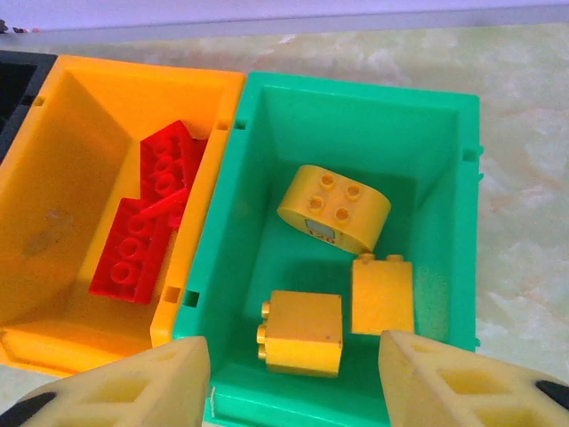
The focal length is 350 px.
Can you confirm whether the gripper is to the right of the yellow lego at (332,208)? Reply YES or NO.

NO.

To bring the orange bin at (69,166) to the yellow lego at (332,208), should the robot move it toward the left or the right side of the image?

Right.

